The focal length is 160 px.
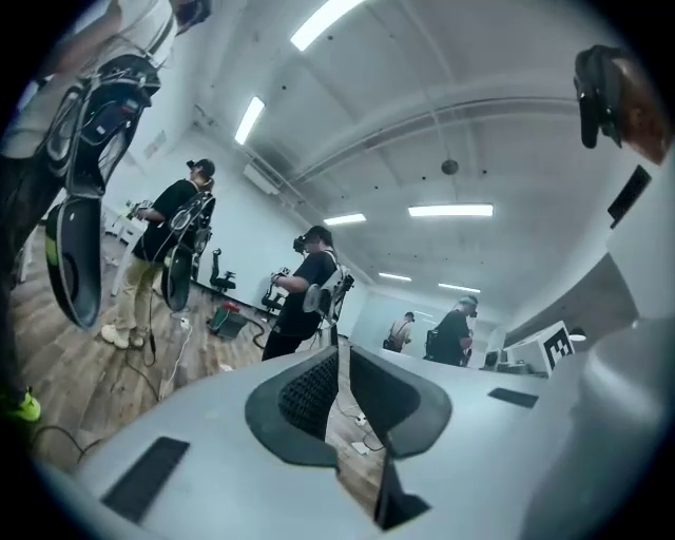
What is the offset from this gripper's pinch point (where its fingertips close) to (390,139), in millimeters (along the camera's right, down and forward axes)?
(699, -1936, 1801)

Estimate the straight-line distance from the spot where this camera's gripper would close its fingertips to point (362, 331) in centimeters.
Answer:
595.1

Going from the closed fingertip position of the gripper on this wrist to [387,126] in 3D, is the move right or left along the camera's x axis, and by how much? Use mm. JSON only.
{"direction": "right", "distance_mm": 624}

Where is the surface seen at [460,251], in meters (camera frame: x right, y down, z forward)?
(3.230, -0.467, 3.795)

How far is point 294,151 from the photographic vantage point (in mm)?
2771

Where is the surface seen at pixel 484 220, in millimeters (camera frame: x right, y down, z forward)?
(2906, -975, 2561)

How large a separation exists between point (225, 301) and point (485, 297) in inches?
294.47

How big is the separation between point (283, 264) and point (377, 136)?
3694 mm

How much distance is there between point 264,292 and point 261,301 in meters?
0.24

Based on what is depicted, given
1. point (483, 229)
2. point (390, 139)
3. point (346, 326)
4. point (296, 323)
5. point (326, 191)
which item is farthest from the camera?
point (346, 326)

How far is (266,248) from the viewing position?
12.913 feet

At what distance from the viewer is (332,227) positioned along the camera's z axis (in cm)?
474.6

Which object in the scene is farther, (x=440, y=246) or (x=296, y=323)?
(x=440, y=246)

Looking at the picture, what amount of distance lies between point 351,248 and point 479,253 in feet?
12.59

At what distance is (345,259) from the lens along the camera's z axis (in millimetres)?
5395

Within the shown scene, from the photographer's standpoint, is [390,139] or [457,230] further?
[457,230]

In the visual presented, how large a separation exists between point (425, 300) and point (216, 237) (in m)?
6.37

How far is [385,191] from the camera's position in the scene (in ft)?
10.42

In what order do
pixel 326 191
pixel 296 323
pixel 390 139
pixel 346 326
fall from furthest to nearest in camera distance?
pixel 346 326
pixel 326 191
pixel 390 139
pixel 296 323

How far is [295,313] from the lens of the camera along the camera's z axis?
1.05 m

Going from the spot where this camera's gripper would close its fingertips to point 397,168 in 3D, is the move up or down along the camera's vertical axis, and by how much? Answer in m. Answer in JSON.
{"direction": "up", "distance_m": 1.871}

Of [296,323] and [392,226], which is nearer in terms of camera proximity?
[296,323]

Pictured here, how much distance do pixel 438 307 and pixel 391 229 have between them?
3051 millimetres

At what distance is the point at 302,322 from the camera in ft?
3.49

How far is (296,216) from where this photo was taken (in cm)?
409.7

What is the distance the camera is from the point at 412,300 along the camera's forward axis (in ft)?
17.62

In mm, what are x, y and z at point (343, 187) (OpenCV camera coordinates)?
(26, -1930, 3549)
